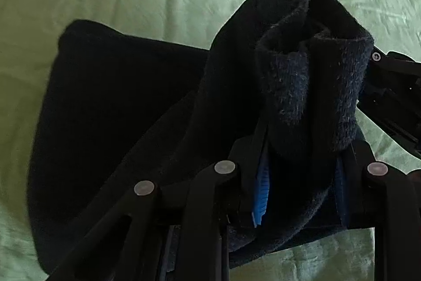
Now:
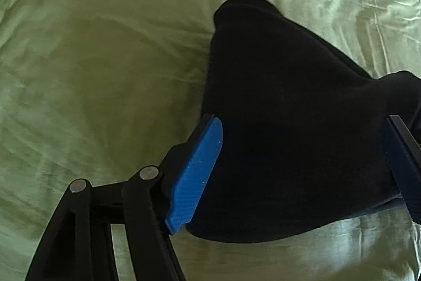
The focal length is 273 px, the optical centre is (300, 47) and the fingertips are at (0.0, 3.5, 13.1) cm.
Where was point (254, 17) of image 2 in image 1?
[70, 45]
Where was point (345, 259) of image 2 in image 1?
out of view
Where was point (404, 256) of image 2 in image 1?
out of view
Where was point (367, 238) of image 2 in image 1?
[305, 271]
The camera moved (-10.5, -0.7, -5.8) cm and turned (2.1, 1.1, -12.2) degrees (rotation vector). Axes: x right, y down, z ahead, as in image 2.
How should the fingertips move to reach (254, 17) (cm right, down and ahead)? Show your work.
In image 1: (70, 45)
Lens distortion: too large to triangulate
Depth by eye ≈ 18.4 cm
Right of the camera = (x - centre x) × depth / focal length = (254 - 300) × 18.4 / 273 = -3.1 cm
Down from the camera = (y - centre y) × depth / focal length = (17 - 47) × 18.4 / 273 = -2.0 cm
From the fingertips = (right, down, depth) - fingertips = (-3.1, -2.0, 18.4) - (0.0, 3.5, 13.1) = (-3.1, -5.5, 5.3) cm
Between the fingers? no
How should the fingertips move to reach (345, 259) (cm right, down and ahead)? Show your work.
In image 1: out of view, so can't triangulate
Depth by eye ≈ 18.7 cm
Right of the camera ≈ 4.1 cm
Down from the camera ≈ 19.0 cm
From the fingertips = (right, down, depth) - fingertips = (4.1, 19.0, 18.7) - (0.0, 3.5, 13.1) = (4.1, 15.5, 5.6) cm
Between the fingers? no
